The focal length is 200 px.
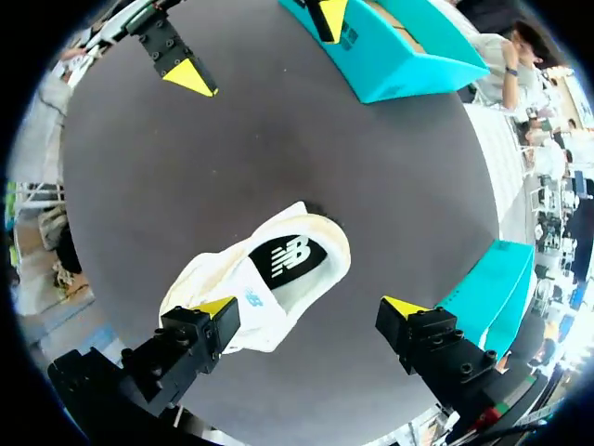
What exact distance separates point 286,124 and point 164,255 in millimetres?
259

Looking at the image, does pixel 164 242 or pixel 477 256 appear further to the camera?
pixel 477 256

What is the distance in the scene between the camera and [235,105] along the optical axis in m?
0.228

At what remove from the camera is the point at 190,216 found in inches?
9.15

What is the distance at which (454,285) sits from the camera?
0.336 metres

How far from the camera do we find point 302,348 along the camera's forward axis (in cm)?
28.2

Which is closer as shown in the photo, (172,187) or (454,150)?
(172,187)

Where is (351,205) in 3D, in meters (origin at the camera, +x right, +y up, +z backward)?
(0.059, 0.032, -0.273)

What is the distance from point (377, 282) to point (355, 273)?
4.3 cm

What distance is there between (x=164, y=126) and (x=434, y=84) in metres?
0.461

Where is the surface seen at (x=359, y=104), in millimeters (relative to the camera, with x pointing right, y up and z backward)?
(79, 198, -261)

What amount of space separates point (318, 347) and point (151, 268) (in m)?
0.301

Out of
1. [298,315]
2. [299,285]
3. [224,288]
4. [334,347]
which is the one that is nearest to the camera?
[224,288]

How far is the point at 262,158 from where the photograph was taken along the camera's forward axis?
0.244 metres

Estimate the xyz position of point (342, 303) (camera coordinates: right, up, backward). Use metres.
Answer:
(0.051, -0.116, -0.285)

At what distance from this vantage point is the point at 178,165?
221 millimetres

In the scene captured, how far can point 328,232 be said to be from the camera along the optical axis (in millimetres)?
161

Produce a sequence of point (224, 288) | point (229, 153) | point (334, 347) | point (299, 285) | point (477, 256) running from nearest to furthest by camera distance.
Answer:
point (224, 288) → point (299, 285) → point (229, 153) → point (334, 347) → point (477, 256)

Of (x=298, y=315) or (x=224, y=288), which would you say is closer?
(x=224, y=288)

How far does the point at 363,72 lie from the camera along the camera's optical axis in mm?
209

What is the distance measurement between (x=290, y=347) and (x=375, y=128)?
0.380 meters

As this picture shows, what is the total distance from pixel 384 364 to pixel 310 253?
32.2cm

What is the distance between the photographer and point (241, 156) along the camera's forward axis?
23.8 cm
